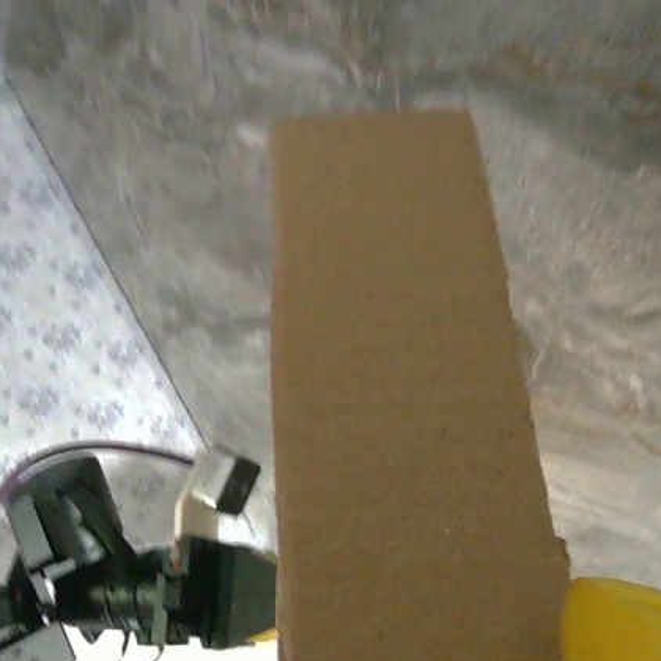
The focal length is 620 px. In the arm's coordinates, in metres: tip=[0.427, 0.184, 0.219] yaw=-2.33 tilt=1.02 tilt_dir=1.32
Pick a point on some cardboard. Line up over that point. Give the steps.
Cardboard: pixel (424, 581)
Spot straight below the gripper: (488, 441)
Gap right in the image ≈ 0.010 m (measured in the arm's xy plane; from this camera angle, the point appears left of the landing spot)
Gap up in the image ≈ -0.011 m
Image right, in the arm's axes = (cos(yaw), sin(yaw)) = (cos(-2.33), sin(-2.33)) = (-0.688, -0.725)
Image up, in the arm's axes = (-sin(yaw), cos(yaw)) = (0.725, -0.688)
Move = gap right · image right + gap up · image up = 0.010 · (-0.688, -0.725) + (-0.011) · (0.725, -0.688) = (-0.015, 0.000) m
Target = tip + move = (0.427, 0.184) + (-0.015, 0.000) = (0.412, 0.184) m
Length of the move = √((-0.015)² + 0.000²) = 0.015 m
Lined up already (within 0.02 m)? 0.015 < 0.02, so yes
